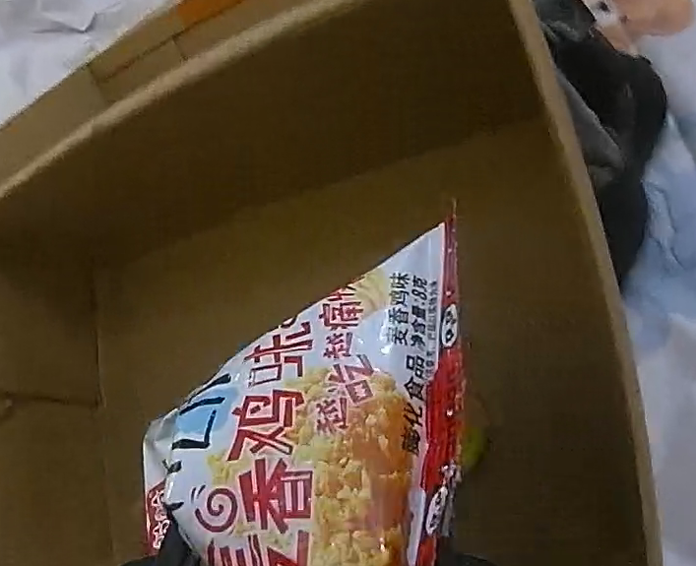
Question: I want to know how far the spot at pixel (193,225) is from the camera.
Answer: ~0.30 m

Question: Need depth of the spot at pixel (639,349) from the camera.
Answer: ~0.22 m

Question: Identify whichever of the spot at pixel (361,508) and the spot at pixel (692,538) lies farther from the camera.
Answer: the spot at pixel (692,538)

Question: Depth order question: does the spot at pixel (467,122) come after the spot at pixel (647,36) going away from the camera?
Answer: no

